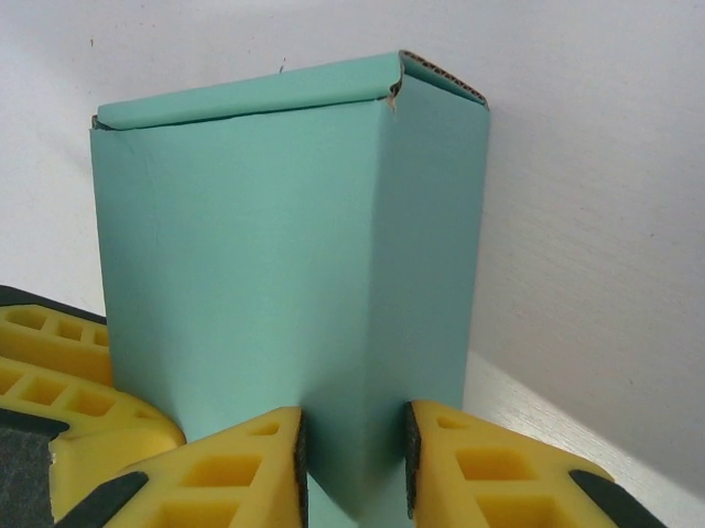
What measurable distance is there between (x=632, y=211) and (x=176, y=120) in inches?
3.84

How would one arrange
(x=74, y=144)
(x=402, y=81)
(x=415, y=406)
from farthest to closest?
(x=74, y=144) → (x=415, y=406) → (x=402, y=81)

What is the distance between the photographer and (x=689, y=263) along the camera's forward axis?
78 mm

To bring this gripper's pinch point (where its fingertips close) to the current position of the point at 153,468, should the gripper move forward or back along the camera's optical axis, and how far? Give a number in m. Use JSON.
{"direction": "back", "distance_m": 0.028}

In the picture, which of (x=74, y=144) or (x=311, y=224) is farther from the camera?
(x=74, y=144)

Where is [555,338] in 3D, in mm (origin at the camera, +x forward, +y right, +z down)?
(93, 44, 16)

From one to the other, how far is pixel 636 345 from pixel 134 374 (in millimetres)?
129

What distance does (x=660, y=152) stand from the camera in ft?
0.257

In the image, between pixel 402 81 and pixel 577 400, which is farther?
pixel 577 400

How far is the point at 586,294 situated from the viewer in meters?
0.088

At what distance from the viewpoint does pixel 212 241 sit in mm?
95

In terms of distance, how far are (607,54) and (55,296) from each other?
308 millimetres

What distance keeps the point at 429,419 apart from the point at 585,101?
7.0 cm

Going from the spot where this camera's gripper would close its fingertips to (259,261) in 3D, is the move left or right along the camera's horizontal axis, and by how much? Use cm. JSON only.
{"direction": "left", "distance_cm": 2.0}

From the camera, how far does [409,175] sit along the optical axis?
0.242 ft

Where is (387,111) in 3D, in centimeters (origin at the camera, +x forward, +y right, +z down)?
(6.7, 0.5, -2.4)

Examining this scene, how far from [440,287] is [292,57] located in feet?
0.290

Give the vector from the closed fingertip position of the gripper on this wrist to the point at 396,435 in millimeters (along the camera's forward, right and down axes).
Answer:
(-9, 7, -2)

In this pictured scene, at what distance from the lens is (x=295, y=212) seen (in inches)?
3.14

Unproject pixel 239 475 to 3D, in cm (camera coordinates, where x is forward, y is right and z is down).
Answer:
(7.2, -1.9, 3.6)

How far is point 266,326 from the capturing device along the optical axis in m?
0.089

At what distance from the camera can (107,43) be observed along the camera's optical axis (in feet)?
0.652

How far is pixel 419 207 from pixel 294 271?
1.03 inches

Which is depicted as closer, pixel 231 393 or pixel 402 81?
pixel 402 81

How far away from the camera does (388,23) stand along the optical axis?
0.110 meters

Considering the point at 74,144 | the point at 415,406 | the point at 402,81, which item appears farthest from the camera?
the point at 74,144

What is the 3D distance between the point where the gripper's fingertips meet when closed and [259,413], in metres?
0.022
